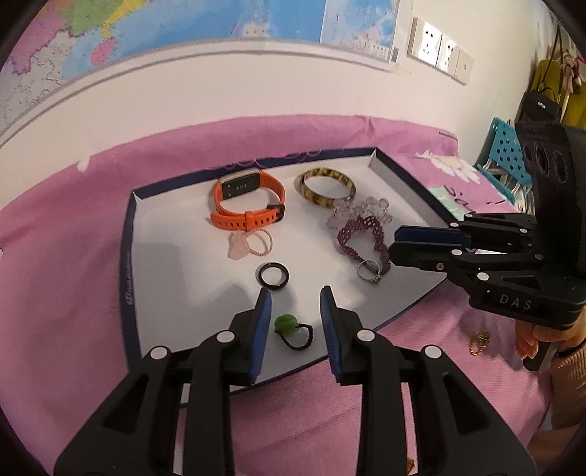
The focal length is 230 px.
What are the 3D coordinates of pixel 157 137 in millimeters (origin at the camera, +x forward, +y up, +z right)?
(224, 125, -172)

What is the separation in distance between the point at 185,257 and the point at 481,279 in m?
0.199

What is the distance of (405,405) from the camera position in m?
0.106

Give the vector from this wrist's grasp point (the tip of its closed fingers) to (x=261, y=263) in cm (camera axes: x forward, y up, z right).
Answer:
(4.0, 1.4, -2.5)

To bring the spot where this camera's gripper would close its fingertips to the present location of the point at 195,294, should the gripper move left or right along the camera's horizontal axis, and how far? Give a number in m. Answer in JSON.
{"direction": "left", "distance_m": 0.071}

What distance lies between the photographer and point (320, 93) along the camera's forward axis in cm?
28.4

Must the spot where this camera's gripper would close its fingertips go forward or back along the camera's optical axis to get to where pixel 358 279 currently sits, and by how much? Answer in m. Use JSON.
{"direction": "forward", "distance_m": 0.041}

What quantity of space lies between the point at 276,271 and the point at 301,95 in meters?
0.253

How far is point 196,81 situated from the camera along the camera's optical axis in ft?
0.675

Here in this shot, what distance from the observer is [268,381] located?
0.112 meters

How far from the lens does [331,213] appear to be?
21.7 cm

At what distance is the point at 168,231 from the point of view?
0.586ft

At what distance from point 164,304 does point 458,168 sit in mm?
531

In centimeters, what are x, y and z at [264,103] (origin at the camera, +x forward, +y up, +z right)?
(26.5, 18.0, -4.1)

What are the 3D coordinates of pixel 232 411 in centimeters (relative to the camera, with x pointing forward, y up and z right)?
(9.9, -10.3, -3.7)

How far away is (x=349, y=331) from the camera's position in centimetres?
8.4

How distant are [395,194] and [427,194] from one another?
0.146 feet

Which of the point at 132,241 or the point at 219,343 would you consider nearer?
the point at 219,343

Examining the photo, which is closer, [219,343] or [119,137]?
[219,343]

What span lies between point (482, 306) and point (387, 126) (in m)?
0.363

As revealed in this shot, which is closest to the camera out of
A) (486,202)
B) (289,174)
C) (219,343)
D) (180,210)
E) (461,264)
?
(219,343)

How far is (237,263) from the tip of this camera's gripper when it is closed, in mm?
60

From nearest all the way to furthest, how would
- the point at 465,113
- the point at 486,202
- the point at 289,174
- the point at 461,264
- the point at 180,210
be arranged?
1. the point at 461,264
2. the point at 180,210
3. the point at 289,174
4. the point at 486,202
5. the point at 465,113

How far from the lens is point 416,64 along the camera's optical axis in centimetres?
28.3

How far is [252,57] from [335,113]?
6.35 inches

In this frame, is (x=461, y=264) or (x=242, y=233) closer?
(x=461, y=264)

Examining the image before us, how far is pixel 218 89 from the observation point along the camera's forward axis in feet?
0.740
